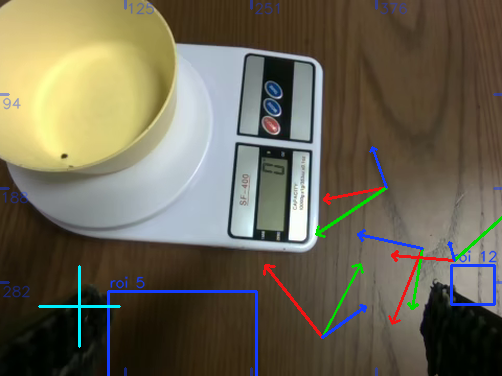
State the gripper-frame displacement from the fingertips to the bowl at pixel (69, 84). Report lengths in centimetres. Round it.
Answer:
13 to the left, 4 up, 16 forward
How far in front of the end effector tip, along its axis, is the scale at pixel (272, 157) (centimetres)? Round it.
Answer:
16
